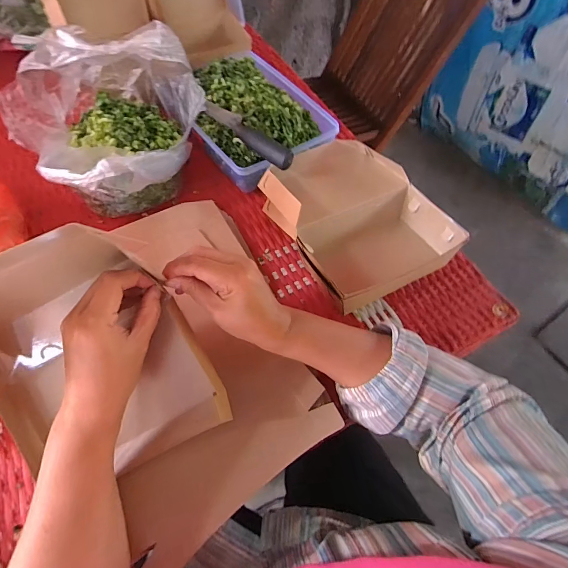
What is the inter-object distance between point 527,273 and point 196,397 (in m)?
1.581

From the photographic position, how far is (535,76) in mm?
1246

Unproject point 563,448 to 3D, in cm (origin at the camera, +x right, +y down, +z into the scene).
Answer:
(22.1, 13.0, 27.8)

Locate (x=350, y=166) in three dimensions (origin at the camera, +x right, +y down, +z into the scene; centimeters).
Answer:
(9.9, -17.7, 52.7)

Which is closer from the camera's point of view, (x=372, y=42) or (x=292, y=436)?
(x=292, y=436)

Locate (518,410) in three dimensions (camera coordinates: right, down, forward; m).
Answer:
(0.209, 0.113, 0.313)

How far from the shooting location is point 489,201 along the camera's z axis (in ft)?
5.262

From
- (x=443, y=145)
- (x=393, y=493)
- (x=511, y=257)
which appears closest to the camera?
(x=393, y=493)

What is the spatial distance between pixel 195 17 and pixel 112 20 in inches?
6.04

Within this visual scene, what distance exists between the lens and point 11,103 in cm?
40.2

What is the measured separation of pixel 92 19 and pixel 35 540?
65.0cm

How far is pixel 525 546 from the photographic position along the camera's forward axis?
220mm

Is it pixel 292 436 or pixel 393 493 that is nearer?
pixel 292 436

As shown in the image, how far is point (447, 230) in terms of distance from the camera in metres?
0.443

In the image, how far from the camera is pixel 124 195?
47.3 cm

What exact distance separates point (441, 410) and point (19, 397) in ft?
1.309

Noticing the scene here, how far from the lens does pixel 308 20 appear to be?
138.3cm

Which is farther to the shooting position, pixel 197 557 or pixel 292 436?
pixel 197 557

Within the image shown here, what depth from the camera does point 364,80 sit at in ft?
3.914

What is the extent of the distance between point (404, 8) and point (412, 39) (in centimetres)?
9.8

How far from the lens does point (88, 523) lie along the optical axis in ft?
0.876

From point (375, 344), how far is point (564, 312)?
148.2 centimetres

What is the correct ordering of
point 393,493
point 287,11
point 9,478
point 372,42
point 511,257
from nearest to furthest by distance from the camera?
point 9,478 → point 393,493 → point 372,42 → point 287,11 → point 511,257
